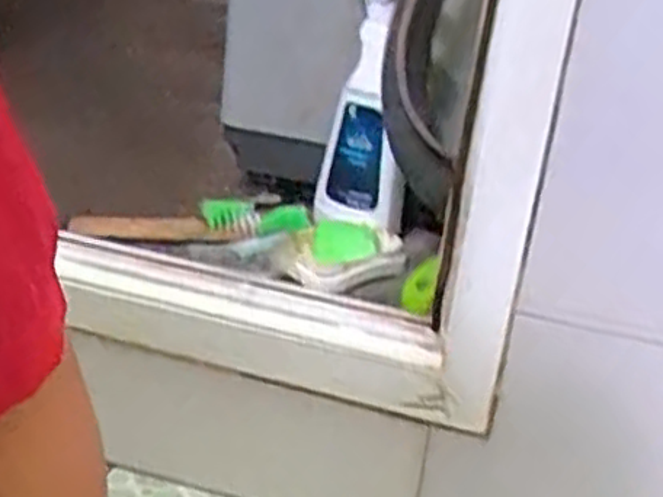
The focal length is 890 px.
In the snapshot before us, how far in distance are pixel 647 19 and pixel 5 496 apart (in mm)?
346

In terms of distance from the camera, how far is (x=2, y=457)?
0.940ft

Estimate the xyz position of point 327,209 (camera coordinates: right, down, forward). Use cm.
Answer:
(-0.4, -3.8, 88.7)

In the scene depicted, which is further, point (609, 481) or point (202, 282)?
point (202, 282)

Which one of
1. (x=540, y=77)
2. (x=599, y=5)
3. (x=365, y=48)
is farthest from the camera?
(x=365, y=48)

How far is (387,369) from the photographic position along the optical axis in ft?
2.162

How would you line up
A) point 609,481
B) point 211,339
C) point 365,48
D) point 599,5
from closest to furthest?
point 599,5 → point 609,481 → point 211,339 → point 365,48

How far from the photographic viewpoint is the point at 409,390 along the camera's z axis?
0.652m

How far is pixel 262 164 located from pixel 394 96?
237 millimetres

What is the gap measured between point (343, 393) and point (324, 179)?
0.281 metres

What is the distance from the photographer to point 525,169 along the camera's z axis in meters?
0.608

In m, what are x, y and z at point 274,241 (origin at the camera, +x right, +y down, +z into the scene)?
(-0.051, -0.006, 0.788)

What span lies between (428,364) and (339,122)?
11.45 inches

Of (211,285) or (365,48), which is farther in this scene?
(365,48)

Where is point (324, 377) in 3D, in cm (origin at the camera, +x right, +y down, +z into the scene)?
(-0.5, 9.6, 67.0)

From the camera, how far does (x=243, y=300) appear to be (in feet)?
2.354

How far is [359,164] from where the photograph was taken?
0.852 m

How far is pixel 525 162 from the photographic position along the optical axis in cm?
60.7

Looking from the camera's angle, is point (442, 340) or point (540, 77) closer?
point (540, 77)

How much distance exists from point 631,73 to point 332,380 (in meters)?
0.320

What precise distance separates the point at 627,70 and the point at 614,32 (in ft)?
0.116

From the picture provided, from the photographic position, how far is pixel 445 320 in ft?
2.237

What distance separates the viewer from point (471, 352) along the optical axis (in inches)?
26.15
